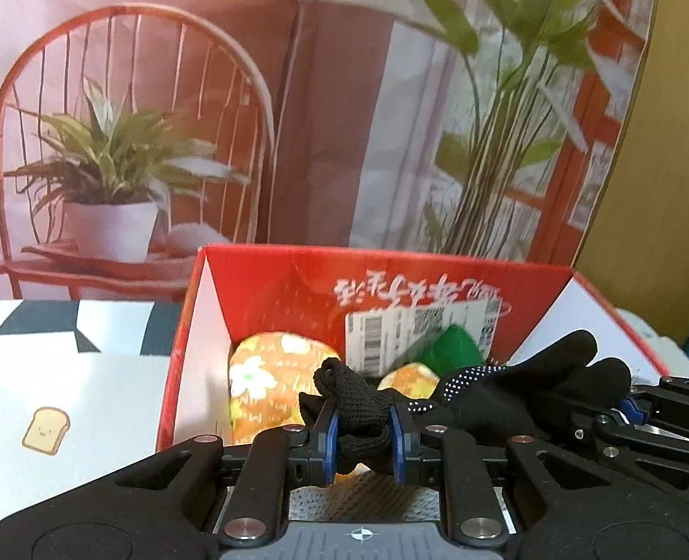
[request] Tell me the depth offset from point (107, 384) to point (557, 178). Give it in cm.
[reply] The difference in camera distance, point (557, 178) minus point (107, 384), is 22.3 centimeters.
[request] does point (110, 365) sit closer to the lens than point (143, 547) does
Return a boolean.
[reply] false
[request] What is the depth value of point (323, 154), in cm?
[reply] The distance between the camera and point (323, 154) comes out to 44.8 centimeters.
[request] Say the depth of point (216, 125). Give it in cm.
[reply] Point (216, 125) has a depth from the camera of 40.7 centimeters.
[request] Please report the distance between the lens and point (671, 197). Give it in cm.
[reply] Along the camera's viewing axis, point (671, 197) is 46.1 centimeters out.
